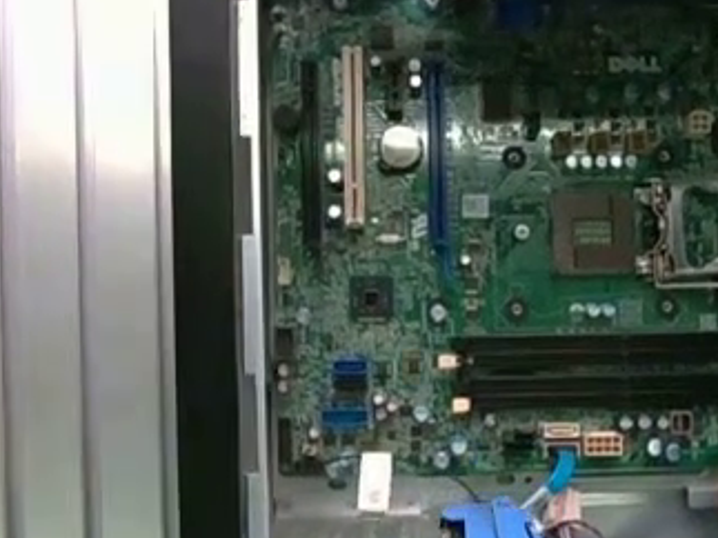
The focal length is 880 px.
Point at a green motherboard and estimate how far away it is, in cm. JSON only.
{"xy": [532, 227], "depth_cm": 43.5}
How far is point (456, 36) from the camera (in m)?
0.43
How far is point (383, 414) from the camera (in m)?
0.42
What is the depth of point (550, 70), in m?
0.43
